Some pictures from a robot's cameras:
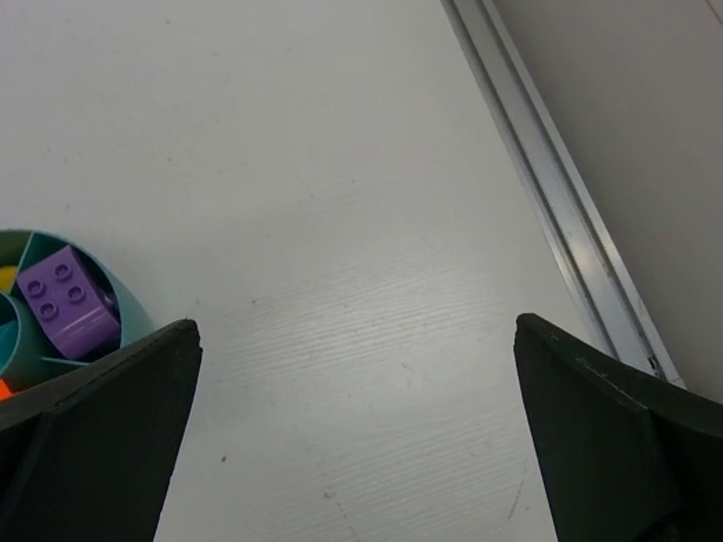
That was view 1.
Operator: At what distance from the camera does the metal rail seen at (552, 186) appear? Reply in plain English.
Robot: Around 480mm.
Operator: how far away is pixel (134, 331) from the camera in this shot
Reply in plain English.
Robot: Estimated at 330mm.
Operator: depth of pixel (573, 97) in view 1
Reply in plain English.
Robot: Depth: 495mm.
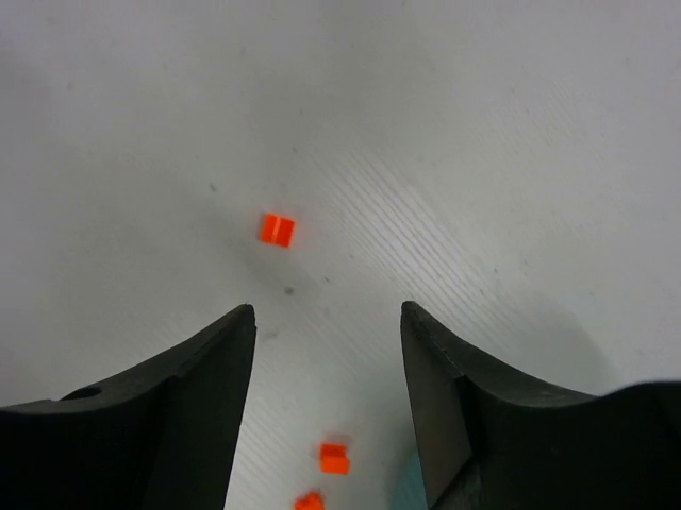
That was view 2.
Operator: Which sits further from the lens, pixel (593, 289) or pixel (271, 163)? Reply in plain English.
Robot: Pixel (593, 289) is the farther one.
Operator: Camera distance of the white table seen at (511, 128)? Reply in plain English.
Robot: That's 251mm.
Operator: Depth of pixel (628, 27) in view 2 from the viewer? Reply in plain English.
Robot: 258mm from the camera.
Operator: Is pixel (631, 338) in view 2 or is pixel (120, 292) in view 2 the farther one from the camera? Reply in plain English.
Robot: Pixel (631, 338) in view 2 is the more distant one.
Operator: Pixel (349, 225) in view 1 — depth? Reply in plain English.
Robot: It's 443mm away.
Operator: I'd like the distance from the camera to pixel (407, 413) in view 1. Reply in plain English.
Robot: 391mm or so.
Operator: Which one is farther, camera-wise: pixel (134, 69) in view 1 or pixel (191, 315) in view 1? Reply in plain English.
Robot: The more distant is pixel (134, 69) in view 1.
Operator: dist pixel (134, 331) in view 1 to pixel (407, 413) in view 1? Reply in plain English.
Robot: 191mm or so.
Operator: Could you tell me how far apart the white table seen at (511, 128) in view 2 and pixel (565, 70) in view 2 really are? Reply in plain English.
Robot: Around 50mm.
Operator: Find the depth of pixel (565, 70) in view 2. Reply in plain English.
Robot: 254mm, roughly.
